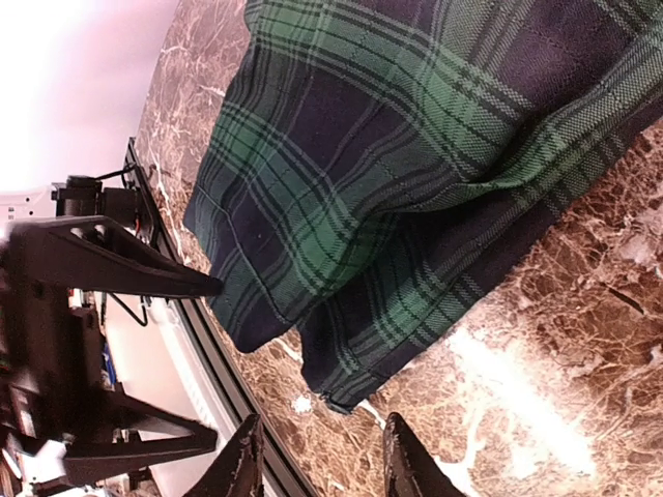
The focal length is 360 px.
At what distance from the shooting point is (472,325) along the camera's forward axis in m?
0.145

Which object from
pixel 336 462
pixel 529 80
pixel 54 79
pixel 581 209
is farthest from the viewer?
pixel 54 79

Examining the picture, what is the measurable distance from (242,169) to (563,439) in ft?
0.739

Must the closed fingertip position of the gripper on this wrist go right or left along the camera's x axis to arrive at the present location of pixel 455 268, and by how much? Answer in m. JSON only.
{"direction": "right", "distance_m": 0.051}

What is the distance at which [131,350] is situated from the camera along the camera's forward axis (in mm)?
599

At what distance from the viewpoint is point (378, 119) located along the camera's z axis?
0.149 meters

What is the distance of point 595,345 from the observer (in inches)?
4.12

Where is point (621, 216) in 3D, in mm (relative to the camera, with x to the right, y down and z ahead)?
(110, -12, 98)

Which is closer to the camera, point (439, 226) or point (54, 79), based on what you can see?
point (439, 226)

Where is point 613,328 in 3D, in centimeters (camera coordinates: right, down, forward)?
(10.9, 3.0, 10.0)

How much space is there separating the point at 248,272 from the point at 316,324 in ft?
0.160

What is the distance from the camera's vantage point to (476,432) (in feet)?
0.458

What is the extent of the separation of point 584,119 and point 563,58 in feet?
0.068

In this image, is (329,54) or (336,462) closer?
(329,54)

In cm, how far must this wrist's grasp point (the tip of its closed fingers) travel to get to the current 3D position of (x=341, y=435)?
12.7

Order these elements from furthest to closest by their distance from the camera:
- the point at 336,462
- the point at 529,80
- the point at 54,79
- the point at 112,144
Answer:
the point at 112,144 → the point at 54,79 → the point at 336,462 → the point at 529,80

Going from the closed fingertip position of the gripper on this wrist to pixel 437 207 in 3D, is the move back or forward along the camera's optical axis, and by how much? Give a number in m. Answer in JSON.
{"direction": "forward", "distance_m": 0.028}

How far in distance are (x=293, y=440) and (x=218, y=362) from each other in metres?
0.119

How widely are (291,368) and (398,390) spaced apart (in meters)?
0.089

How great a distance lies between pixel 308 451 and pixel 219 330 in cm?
14.2

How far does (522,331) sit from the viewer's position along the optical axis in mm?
128

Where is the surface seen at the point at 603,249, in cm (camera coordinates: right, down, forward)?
(10.5, 0.0, 10.4)

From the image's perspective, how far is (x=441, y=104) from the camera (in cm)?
11.4

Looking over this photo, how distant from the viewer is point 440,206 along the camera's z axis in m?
0.122

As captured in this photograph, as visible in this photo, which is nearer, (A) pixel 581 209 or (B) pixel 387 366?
(A) pixel 581 209

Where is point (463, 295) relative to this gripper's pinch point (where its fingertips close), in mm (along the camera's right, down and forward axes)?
(57, -33, 43)

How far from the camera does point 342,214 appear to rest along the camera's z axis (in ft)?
0.451
